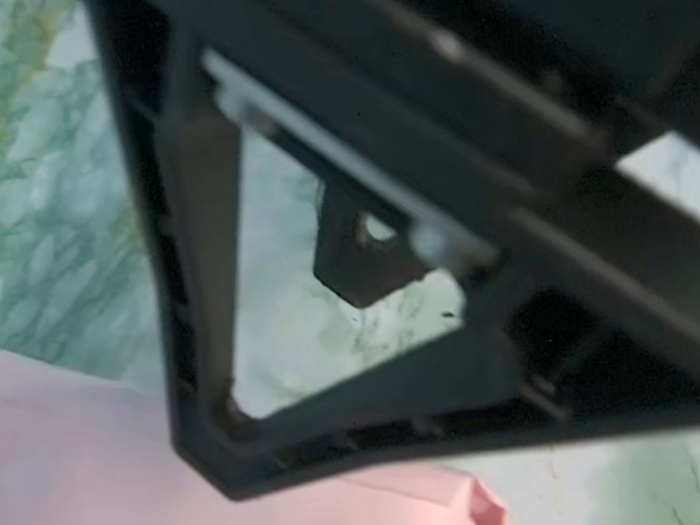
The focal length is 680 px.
Does point (354, 407) fall at a range of less than 0.1 meters from the camera?
Answer: yes
Does point (356, 451) fall at a range of less than 0.18 meters from the camera?
Answer: yes
Does point (578, 401) fall at a range of less than 0.1 meters from the camera?
Answer: yes
Does point (567, 387) fall at a range of less than 0.032 meters from the camera?
Answer: no
